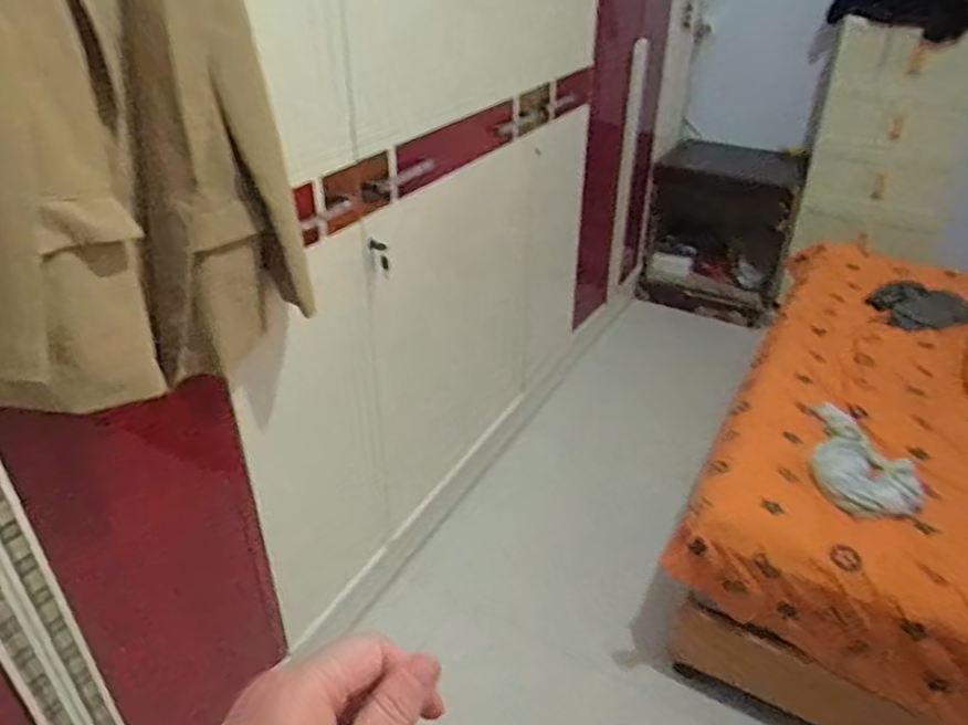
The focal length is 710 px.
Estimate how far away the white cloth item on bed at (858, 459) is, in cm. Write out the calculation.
Edges: (812, 409), (926, 496)
Actual size ≈ 32.9 cm
Size in the image = √((926 − 812)² + (496 − 409)²) = 143 px
Distance = focal length × actual size ÷ size in the image = 710 × 32.9 ÷ 143 = 163.3 cm
